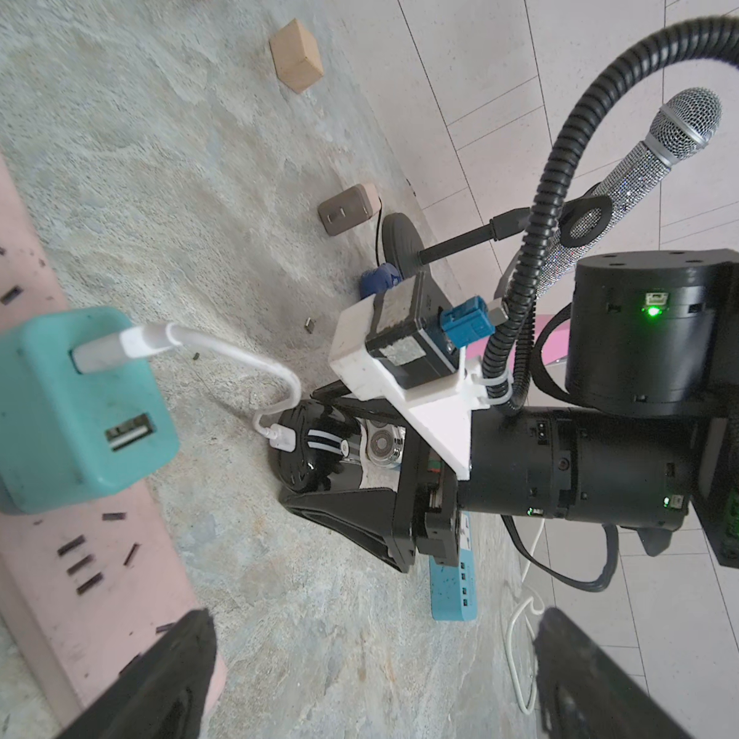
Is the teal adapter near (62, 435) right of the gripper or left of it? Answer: Left
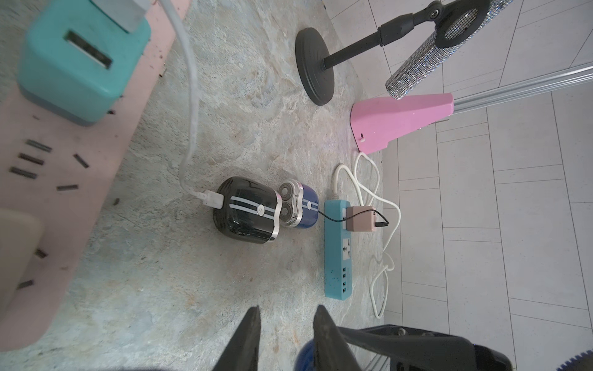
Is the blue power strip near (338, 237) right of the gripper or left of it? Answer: Right
